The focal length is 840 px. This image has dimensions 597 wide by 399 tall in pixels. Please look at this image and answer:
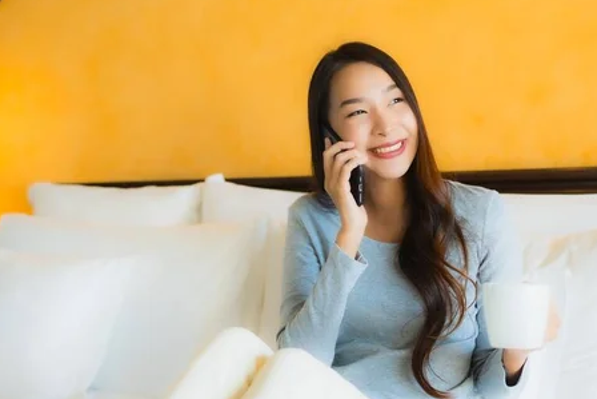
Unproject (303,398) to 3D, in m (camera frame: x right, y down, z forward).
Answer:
(0.01, 0.26, 1.10)

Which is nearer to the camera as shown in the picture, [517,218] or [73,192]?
[517,218]

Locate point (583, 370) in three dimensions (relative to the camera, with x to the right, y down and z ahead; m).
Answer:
(0.51, 0.31, 1.49)

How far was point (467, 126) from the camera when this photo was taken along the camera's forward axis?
80.6 inches

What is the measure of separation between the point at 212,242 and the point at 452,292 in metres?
0.74

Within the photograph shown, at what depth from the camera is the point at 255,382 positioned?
114 centimetres

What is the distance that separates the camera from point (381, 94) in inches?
60.4

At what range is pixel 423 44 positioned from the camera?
2103 millimetres

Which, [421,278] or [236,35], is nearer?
[421,278]

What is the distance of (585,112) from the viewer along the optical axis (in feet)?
6.19

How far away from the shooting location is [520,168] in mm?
1965

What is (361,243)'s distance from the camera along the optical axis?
1574 millimetres

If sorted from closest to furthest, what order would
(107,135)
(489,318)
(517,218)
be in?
(489,318), (517,218), (107,135)

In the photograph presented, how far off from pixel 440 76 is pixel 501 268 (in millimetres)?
729

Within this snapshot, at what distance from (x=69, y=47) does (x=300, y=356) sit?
198 cm

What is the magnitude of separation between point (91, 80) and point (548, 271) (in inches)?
69.5

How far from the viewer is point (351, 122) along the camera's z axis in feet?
5.07

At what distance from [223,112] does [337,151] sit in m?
1.00

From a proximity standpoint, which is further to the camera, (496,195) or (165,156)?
(165,156)

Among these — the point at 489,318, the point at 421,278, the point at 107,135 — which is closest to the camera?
the point at 489,318

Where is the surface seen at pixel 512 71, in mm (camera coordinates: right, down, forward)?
(506, -303, 1975)

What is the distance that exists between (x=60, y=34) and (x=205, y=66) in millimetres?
637

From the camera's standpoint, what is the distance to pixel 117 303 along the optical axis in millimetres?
1987
